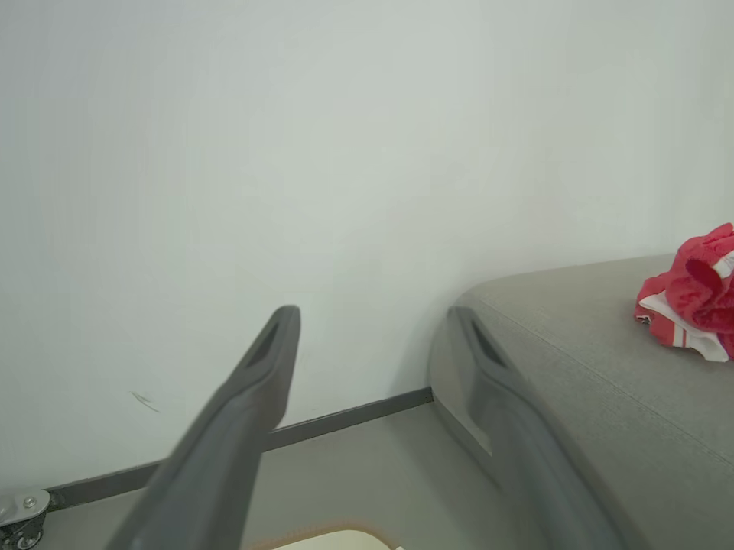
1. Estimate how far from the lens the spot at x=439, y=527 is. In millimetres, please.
About 588 mm from the camera.
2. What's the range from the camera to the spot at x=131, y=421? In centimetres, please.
The camera is 55.9 cm from the spot at x=131, y=421.
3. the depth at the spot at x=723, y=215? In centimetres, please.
Its depth is about 107.5 cm.
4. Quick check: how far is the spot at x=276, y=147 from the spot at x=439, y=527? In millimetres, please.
My estimate is 617 mm.
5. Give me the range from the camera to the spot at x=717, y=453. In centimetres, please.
It's 34.2 cm away.
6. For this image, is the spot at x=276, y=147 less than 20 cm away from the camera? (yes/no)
No.
